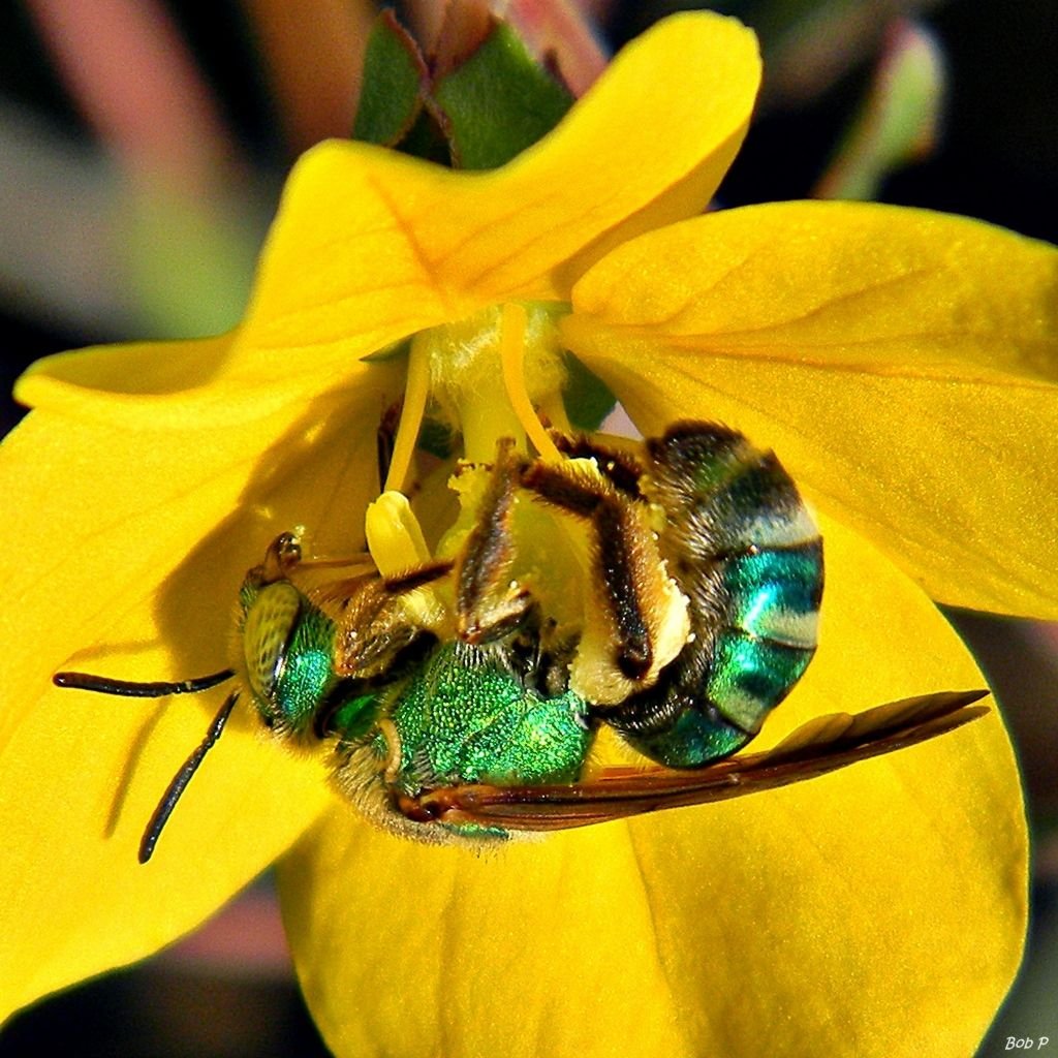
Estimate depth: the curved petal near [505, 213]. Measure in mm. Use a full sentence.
The range from the camera to the curved petal near [505, 213] is 33 millimeters.
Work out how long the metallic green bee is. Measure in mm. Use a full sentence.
At full length, the metallic green bee measures close to 12 millimeters.
